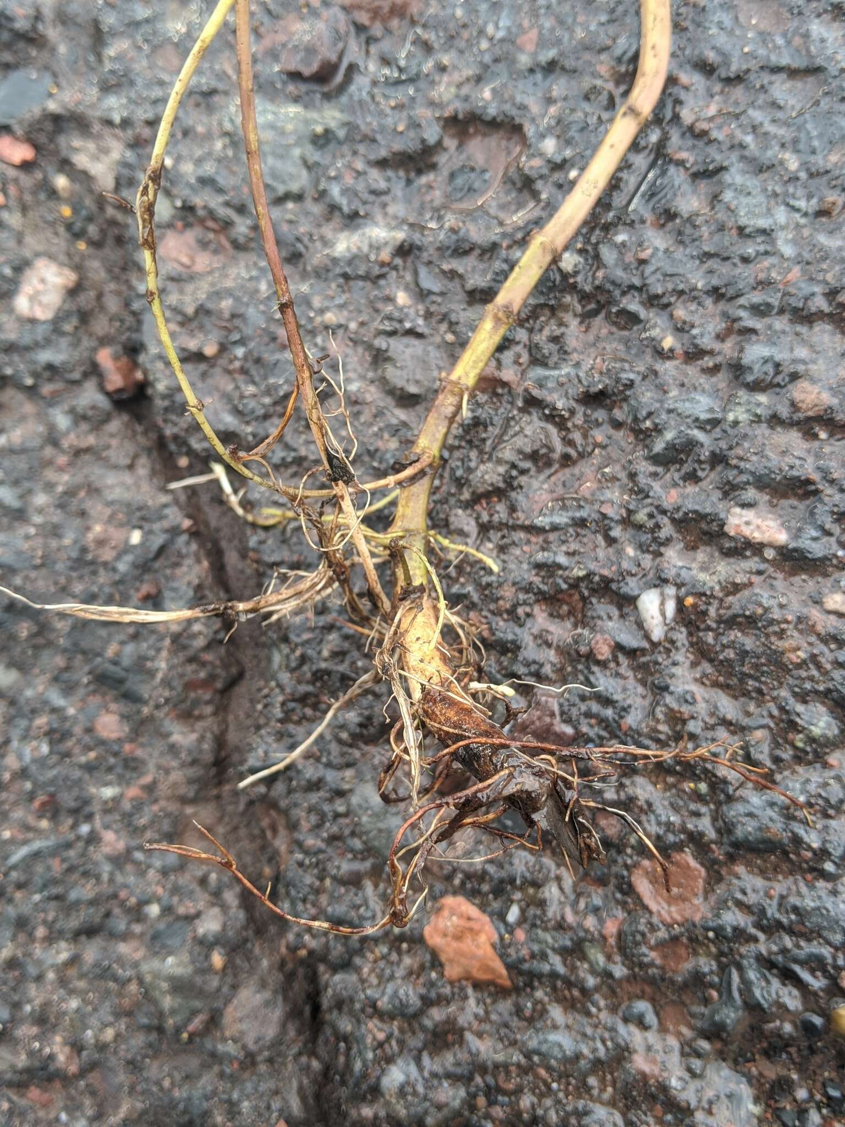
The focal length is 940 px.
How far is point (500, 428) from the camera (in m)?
0.186
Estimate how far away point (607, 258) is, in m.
0.184
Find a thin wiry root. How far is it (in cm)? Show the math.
Location: (257, 894)
Opposite edges: (144, 842), (372, 934)
Size in the image = √((372 - 144)² + (934 - 842)²) = 246 px
Physical size ≈ 4.0 cm
Distance from the camera = focal length · physical size / size in the image = 940 · 4.0 / 246 = 15.3 cm
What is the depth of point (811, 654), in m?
0.163
